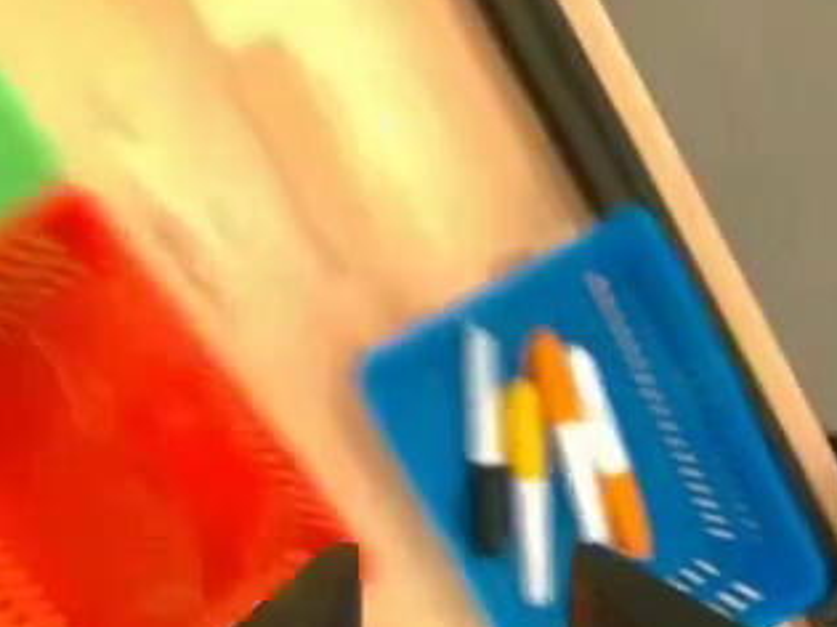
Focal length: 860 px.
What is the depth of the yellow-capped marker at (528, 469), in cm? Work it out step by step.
Physical size ≈ 8.6 cm
Edges: (521, 380), (539, 603)
Apparent size = √((539 - 521)² + (603 - 380)²) = 224 px
Depth = focal length · physical size / apparent size = 860 · 8.6 / 224 = 33.0 cm
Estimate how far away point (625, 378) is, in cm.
33.8
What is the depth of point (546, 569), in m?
0.33
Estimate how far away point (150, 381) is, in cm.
31.1
